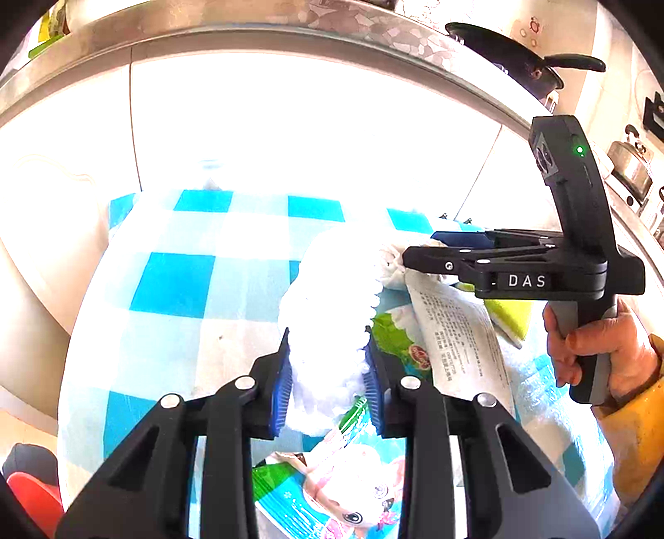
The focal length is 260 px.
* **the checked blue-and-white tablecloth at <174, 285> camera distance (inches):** 6.1
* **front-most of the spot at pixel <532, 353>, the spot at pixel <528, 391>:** spot at pixel <528, 391>
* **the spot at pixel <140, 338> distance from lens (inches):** 4.8
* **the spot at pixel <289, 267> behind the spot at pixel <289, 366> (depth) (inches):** 4.0
